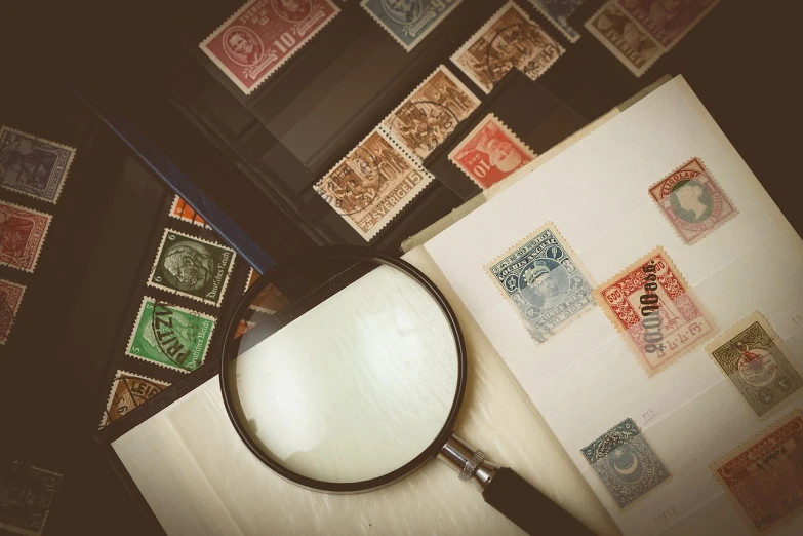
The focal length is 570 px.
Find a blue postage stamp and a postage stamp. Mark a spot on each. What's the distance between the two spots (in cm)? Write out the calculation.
Blue postage stamp: pixel (544, 281), depth ≈ 15.9 cm
Postage stamp: pixel (654, 310), depth ≈ 15.8 cm
Difference across the image ≈ 3.2 cm
Depth difference = 15.9 - 15.8 = 0.1 cm
Straight-line distance = sqrt(difference across the image^2 + depth difference^2) = sqrt(3.2^2 + 0.1^2) = 3.2 cm
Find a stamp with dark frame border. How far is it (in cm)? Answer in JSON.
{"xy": [192, 267], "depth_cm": 20.6}
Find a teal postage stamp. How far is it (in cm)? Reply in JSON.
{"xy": [170, 336], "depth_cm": 20.3}
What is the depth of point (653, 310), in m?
0.159
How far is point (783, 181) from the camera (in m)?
0.174
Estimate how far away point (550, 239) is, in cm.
16.0
